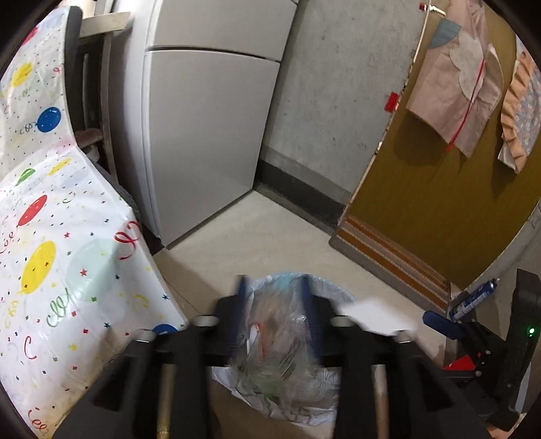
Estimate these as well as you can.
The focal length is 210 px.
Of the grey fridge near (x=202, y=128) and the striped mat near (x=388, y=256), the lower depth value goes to the grey fridge.
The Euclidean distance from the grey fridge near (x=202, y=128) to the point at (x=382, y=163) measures 60.9 cm.
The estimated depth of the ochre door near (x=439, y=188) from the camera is 56.7 cm.
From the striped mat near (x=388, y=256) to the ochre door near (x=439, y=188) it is 39.3 cm.
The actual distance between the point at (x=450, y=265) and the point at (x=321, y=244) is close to 63.6 cm.
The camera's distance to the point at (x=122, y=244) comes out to 11.5 cm.
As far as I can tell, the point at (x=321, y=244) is 83.7 cm from the camera.
